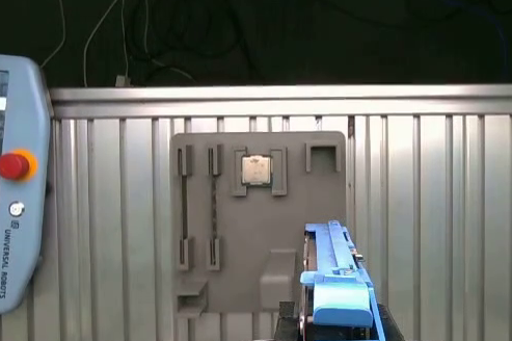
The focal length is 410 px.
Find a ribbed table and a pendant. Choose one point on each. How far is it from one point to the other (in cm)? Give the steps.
Ribbed table: pixel (500, 218), depth ≈ 50.9 cm
Pendant: pixel (6, 209), depth ≈ 46.5 cm
Difference in the image plane ≈ 58.4 cm
Depth difference = 50.9 - 46.5 = 4.4 cm
Total distance = √(difference in the image plane² + depth difference²) = √(58.4² + 4.4²) = 58.6 cm
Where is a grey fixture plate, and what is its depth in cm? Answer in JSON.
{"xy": [224, 251], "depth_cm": 49.3}
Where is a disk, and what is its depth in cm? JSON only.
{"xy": [339, 298], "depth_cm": 12.5}
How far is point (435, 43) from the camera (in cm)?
134.6
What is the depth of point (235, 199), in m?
0.492
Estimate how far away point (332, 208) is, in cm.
49.7
